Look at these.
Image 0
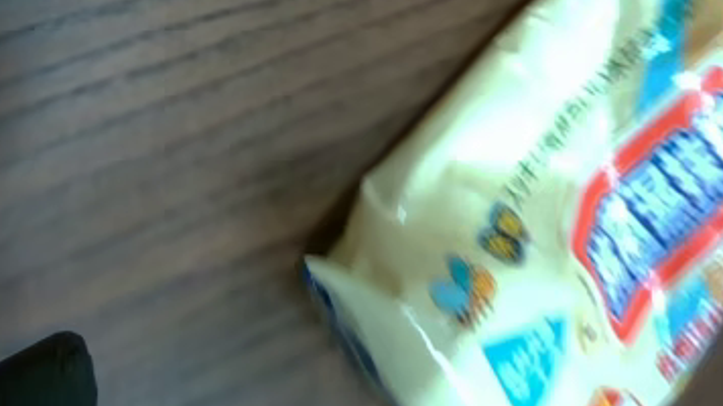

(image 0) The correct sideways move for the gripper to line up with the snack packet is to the right.
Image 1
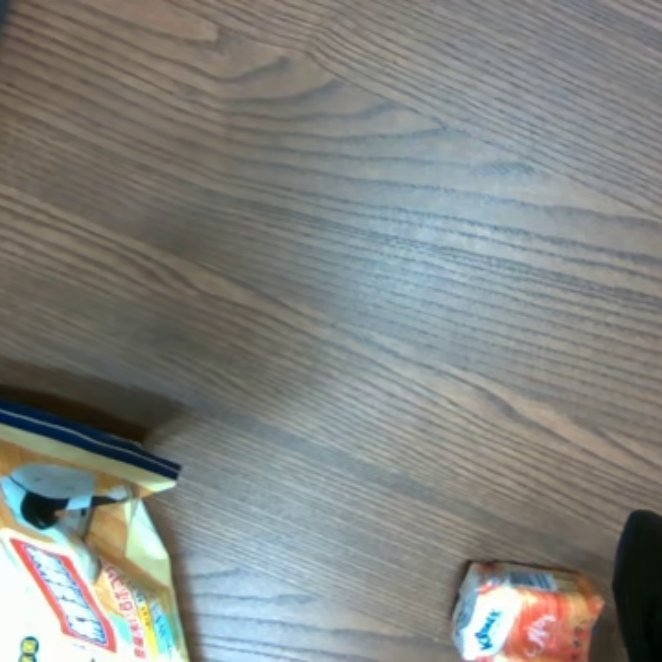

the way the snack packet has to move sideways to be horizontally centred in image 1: left.
